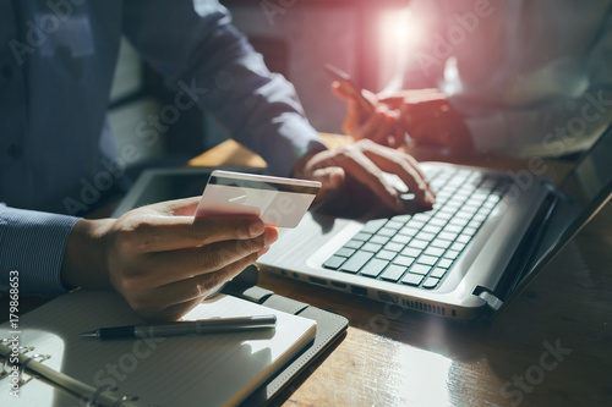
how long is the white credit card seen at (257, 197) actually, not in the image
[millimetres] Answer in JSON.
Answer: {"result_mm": 80}
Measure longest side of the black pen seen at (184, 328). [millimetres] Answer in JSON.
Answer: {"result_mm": 149}
